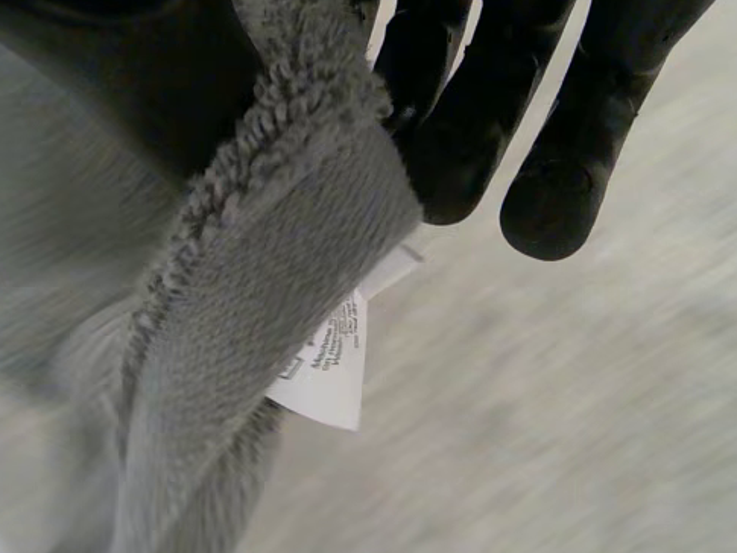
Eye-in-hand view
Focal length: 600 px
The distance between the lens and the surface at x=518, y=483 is 49.6 cm.
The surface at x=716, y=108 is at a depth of 52.6 cm.
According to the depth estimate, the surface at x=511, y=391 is 51.5 cm from the camera.
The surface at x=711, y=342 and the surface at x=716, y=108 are 20.8 cm apart.
